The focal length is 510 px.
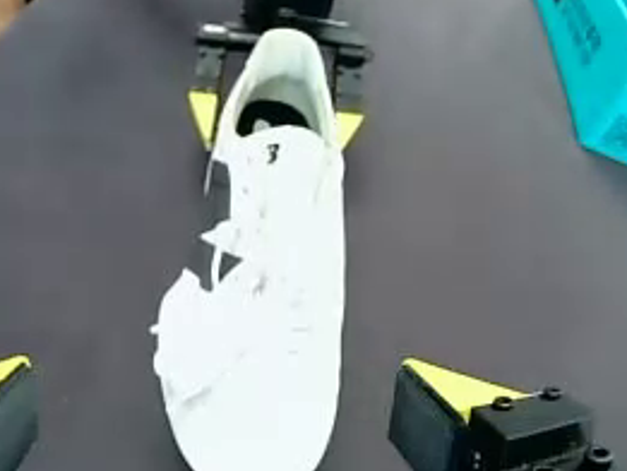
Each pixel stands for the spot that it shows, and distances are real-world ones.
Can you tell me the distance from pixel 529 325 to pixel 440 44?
1.119 feet

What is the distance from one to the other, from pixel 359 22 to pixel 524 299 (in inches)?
13.85

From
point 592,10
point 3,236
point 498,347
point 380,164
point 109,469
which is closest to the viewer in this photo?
point 109,469

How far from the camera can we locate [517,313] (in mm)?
380

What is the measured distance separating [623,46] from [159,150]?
0.475 m

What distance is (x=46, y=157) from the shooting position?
0.368 m

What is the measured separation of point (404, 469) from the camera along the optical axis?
0.993ft

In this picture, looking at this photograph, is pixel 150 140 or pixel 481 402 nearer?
pixel 481 402

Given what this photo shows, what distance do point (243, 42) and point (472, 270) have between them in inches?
10.01

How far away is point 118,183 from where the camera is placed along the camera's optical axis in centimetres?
36.9

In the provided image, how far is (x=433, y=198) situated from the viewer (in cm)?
42.4

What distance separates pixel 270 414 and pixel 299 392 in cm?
1.8

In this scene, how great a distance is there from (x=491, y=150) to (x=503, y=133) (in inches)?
1.35

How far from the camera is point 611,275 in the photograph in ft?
1.384

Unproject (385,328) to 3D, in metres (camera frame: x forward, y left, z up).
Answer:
(0.353, -0.052, -0.065)

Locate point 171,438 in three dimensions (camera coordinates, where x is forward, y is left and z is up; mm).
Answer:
(284, 81, -126)

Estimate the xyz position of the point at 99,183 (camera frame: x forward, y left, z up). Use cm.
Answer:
(36.5, 16.5, 3.9)

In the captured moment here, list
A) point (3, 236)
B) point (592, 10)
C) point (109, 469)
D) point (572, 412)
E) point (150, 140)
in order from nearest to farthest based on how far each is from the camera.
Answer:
1. point (572, 412)
2. point (109, 469)
3. point (3, 236)
4. point (150, 140)
5. point (592, 10)

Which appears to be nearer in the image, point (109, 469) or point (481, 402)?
point (481, 402)

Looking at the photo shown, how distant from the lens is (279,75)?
341mm

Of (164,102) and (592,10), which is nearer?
(164,102)

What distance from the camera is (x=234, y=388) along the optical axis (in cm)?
24.8

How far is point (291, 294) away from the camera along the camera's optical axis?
259 millimetres
